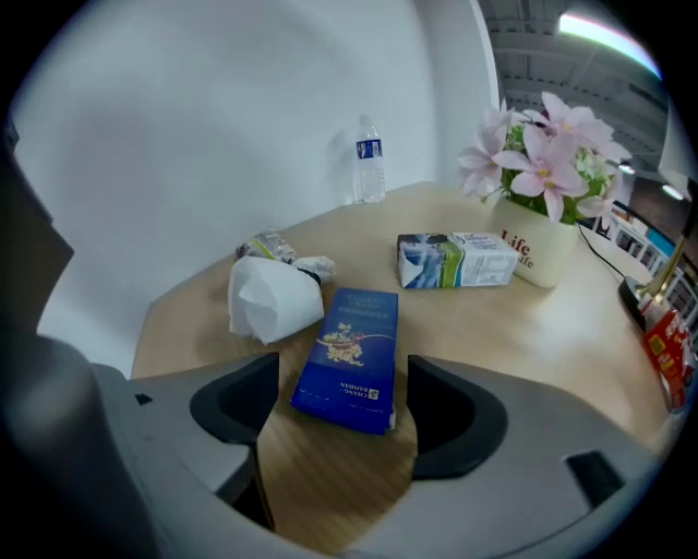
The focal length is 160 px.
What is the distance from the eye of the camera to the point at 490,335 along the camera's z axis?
10.4 cm

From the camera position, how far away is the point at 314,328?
0.14 meters

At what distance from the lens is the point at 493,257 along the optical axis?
12.2cm

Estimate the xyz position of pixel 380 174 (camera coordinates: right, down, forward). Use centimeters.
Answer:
(8.7, -26.2, 36.9)

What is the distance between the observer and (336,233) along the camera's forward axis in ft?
0.94

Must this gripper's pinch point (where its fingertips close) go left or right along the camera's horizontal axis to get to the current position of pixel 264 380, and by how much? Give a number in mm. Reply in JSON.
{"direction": "left", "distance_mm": 32}

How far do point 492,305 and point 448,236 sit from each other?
8.1 centimetres

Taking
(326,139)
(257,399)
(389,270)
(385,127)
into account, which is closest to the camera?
(257,399)

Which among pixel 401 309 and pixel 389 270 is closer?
pixel 401 309

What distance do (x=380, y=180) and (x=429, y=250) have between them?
0.33 m

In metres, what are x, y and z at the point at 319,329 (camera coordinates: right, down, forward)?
(-0.022, 0.043, 0.136)

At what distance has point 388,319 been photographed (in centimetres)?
10.6

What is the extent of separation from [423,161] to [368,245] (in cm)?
67.5

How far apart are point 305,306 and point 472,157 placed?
20.1 cm

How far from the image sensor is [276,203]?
31.6 cm

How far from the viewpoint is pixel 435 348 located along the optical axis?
10.8 cm

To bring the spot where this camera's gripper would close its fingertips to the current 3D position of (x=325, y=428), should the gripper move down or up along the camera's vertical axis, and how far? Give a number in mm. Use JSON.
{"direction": "down", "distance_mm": 35}

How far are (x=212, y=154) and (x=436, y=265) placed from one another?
1.245 feet

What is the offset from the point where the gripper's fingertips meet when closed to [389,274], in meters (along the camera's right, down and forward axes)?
(0.057, -0.057, 0.073)

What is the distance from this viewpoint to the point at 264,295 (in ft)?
0.28

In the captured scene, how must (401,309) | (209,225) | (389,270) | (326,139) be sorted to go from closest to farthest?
(401,309) < (389,270) < (209,225) < (326,139)

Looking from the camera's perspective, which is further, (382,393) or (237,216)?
(237,216)

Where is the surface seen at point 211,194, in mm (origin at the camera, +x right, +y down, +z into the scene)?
(-240, -149, 227)

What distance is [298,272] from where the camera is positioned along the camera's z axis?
0.12m

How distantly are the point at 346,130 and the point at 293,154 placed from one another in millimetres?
165

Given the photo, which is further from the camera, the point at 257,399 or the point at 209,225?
the point at 209,225

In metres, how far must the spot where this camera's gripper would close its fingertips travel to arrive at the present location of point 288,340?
0.05
